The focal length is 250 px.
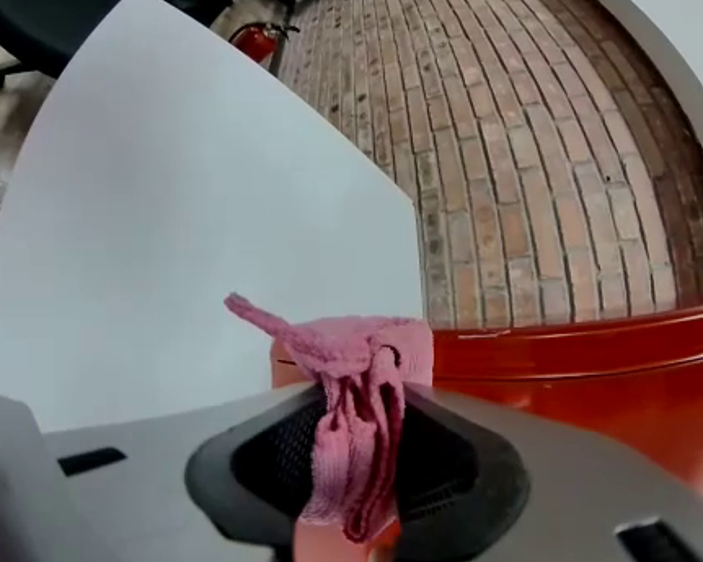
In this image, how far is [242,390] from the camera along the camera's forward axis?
0.576ft

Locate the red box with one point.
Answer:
(628, 395)

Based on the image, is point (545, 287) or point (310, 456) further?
point (545, 287)

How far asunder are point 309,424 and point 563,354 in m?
0.113

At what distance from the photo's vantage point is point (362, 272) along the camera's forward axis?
34.2cm

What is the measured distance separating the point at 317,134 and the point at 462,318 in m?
0.448

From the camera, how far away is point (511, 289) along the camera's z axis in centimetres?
45.0

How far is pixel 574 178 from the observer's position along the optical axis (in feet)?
1.243

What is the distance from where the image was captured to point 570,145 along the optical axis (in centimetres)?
38.0

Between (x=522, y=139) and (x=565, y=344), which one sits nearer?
(x=565, y=344)

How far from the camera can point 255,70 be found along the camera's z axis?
0.653 ft

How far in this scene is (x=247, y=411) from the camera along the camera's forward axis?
2.97 inches

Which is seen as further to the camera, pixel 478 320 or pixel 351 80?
pixel 351 80

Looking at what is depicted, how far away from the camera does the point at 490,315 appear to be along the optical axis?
0.470m

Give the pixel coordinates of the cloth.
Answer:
(348,359)

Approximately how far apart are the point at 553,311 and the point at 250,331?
0.518 meters

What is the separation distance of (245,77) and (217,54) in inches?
1.41

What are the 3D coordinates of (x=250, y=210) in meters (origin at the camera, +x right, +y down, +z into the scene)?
(-0.087, -0.059, 0.198)

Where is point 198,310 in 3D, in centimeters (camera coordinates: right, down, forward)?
(-10.6, 2.1, 15.7)
